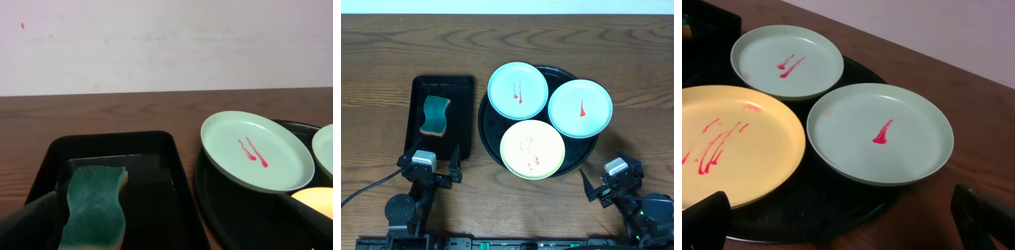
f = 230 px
> Please report the distance between the lens and the yellow plate near (704, 150).
a. 437 mm b. 241 mm
b
> How far from the camera would you say the spot at pixel (720, 128) is?
a. 1524 mm b. 266 mm c. 852 mm d. 476 mm
b
> i need the depth for the spot at pixel (794, 235)
a. 205 mm b. 51 mm c. 102 mm
a
> Please report the distance between the lens and the spot at pixel (919, 185).
a. 995 mm b. 435 mm c. 658 mm d. 287 mm
d
> What's the distance from my viewpoint to the spot at pixel (1002, 99)?
a. 495 mm b. 139 mm c. 262 mm d. 935 mm
a
> What's the depth to the spot at pixel (929, 206)?
a. 1030 mm b. 138 mm c. 270 mm d. 527 mm
c
> How far does the spot at pixel (965, 177) lie from the point of view of this shot?
a. 657 mm b. 315 mm
b
